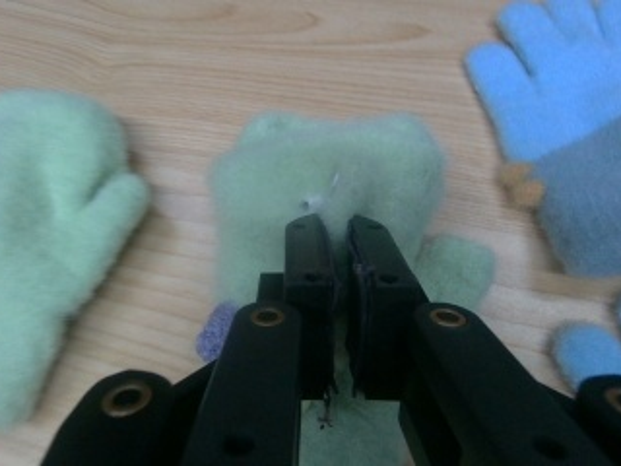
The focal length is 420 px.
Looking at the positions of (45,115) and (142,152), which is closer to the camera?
(45,115)

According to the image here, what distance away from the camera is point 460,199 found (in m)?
0.156

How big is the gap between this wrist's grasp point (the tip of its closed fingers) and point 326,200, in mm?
22

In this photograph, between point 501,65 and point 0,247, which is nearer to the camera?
point 0,247

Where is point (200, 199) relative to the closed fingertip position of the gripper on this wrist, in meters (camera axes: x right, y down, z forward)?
(-0.045, -0.019, 0.047)

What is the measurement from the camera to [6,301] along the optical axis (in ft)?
0.411

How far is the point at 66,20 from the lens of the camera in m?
0.205

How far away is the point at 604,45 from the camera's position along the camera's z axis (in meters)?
0.170

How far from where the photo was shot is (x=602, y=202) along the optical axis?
136mm

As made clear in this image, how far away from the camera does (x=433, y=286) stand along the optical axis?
0.373 feet

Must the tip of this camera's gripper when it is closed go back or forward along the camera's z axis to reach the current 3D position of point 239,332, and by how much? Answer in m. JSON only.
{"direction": "back", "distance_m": 0.053}

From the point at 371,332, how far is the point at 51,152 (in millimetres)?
129

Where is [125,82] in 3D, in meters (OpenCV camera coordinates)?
(-0.084, -0.068, 0.187)

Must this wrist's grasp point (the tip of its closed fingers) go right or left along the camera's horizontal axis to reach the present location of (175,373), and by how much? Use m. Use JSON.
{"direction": "left", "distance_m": 0.047}

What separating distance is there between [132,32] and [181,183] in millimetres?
93

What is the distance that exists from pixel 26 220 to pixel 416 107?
151mm

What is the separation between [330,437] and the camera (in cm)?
9.1

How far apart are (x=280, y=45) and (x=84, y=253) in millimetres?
125

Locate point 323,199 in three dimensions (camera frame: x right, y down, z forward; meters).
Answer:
(0.003, -0.008, 0.095)

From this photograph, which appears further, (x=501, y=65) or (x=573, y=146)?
(x=501, y=65)

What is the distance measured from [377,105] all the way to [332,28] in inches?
1.96

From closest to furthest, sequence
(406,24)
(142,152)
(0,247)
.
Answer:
(0,247) < (142,152) < (406,24)

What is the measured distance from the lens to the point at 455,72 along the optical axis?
7.14 inches

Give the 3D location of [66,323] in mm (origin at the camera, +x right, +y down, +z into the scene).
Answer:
(-77, 29, 130)

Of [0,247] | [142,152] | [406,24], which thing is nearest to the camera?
[0,247]

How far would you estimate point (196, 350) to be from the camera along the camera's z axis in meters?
0.137

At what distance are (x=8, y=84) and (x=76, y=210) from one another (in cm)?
10.1
